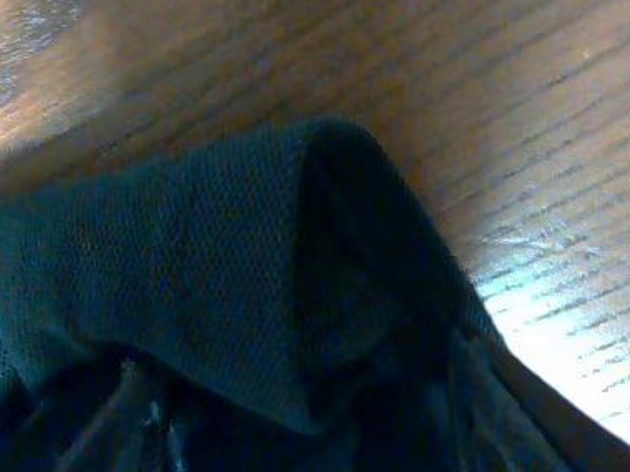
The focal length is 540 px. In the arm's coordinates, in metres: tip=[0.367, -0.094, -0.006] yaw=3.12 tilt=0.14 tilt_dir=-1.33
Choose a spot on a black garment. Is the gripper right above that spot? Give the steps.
Black garment: pixel (211, 303)
Going straight down, the gripper lands at: (303, 368)
Error right in the image ≈ -0.012 m
Error up in the image ≈ 0.020 m
Image right, in the arm's axes = (cos(yaw), sin(yaw)) = (cos(3.12), sin(3.12)) = (-1.000, 0.022)
Image up, in the arm's axes = (-sin(yaw), cos(yaw)) = (-0.022, -1.000)
Move = error right * image right + error up * image up = -0.012 * (-1.000, 0.022) + 0.020 * (-0.022, -1.000) = (0.012, -0.020) m
Target = tip + move = (0.367, -0.094) + (0.012, -0.020) = (0.379, -0.114) m
Length of the move = sqrt(0.012^2 + (-0.020)^2) = 0.023 m
Lined up (within 0.02 m)? 0.023 >= 0.02, so no
